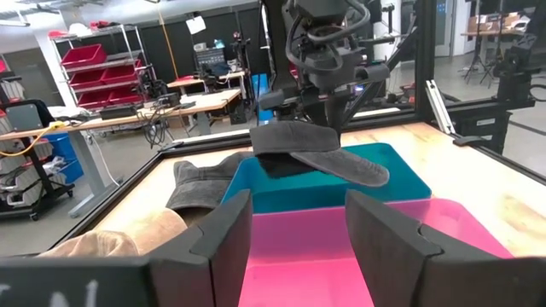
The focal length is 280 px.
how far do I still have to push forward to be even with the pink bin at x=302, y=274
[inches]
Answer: 6.3in
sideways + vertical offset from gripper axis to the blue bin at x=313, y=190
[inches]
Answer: right by 1.5in, then down by 4.3in
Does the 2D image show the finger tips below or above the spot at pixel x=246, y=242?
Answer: above
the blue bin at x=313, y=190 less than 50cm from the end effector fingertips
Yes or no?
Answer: yes
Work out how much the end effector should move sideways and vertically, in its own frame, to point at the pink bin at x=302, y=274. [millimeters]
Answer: right by 21mm, then down by 184mm
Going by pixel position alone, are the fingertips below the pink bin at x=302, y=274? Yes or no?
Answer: no
